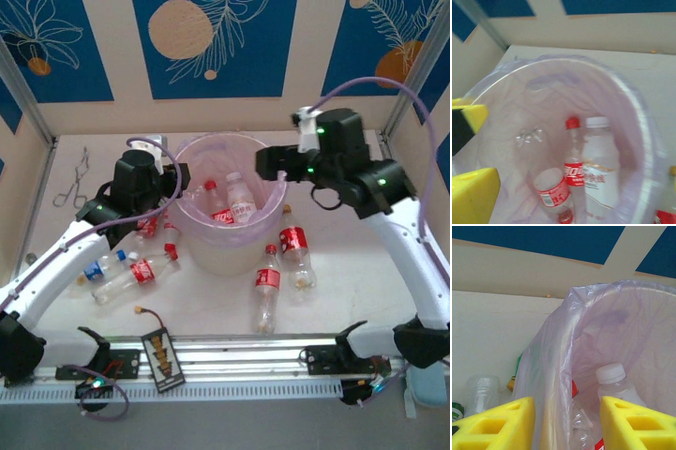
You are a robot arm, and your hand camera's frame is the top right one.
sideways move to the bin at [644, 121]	right by 6cm
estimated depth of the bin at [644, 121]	18cm
